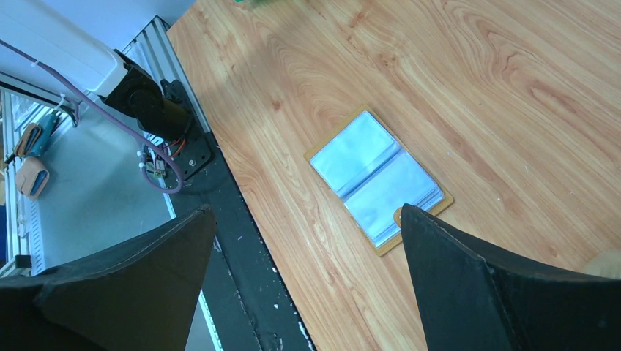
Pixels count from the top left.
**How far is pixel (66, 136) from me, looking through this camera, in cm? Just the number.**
72.4

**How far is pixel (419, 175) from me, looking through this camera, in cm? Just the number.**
34.6

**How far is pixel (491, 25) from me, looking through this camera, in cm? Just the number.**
36.1

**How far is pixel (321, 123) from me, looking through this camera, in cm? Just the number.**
43.1

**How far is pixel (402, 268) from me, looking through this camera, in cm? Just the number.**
34.1

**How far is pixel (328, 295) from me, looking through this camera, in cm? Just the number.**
36.9

